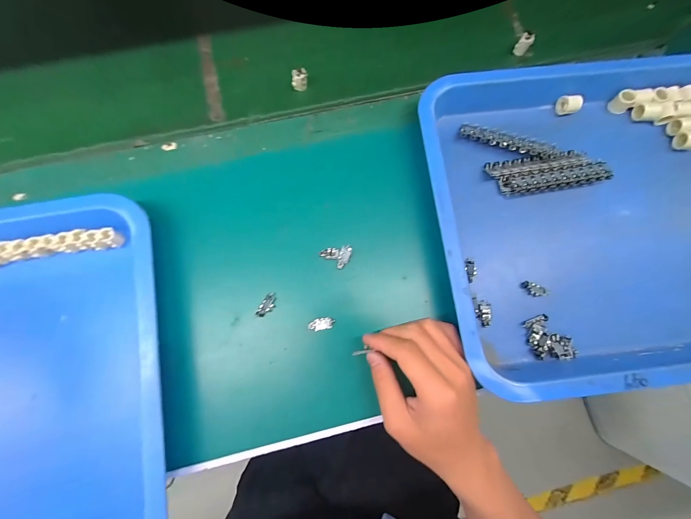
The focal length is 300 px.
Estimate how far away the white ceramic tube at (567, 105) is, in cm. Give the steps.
Endpoints: (554, 105), (583, 105)
Actual size ≈ 3.4 cm
Apparent size = 583 − 554 = 29 px
Distance from the camera = focal length × actual size / apparent size = 300 × 3.4 / 29 = 35.2 cm
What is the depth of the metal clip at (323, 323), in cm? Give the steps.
Endpoints: (307, 326), (335, 321)
Actual size ≈ 2.9 cm
Apparent size = √((335 − 307)² + (326 − 321)²) = 28 px
Distance from the camera = focal length × actual size / apparent size = 300 × 2.9 / 28 = 31.1 cm
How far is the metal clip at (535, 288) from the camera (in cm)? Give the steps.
Endpoints: (519, 284), (546, 294)
Actual size ≈ 3.0 cm
Apparent size = √((546 − 519)² + (294 − 284)²) = 29 px
Distance from the camera = focal length × actual size / apparent size = 300 × 3.0 / 29 = 31.0 cm
